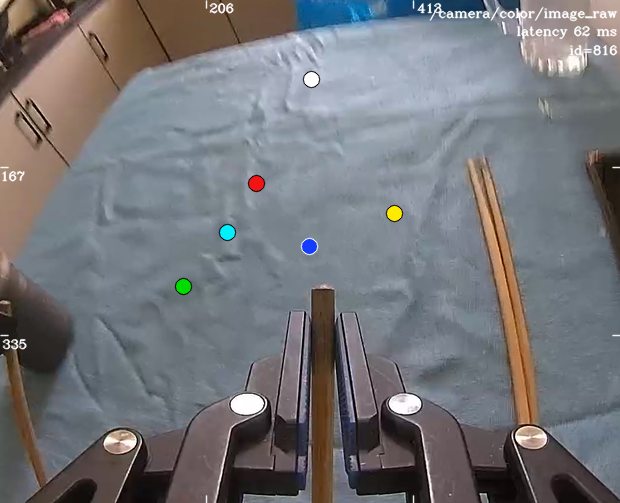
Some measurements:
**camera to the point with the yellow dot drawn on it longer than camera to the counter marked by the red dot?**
no

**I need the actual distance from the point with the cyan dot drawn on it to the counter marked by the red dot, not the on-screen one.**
5.7 cm

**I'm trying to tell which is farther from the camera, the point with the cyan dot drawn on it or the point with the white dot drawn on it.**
the point with the white dot drawn on it

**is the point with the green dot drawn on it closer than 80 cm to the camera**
yes

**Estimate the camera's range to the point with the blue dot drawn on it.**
31.4 cm

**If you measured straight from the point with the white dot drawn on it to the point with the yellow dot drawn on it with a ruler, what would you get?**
22.4 cm

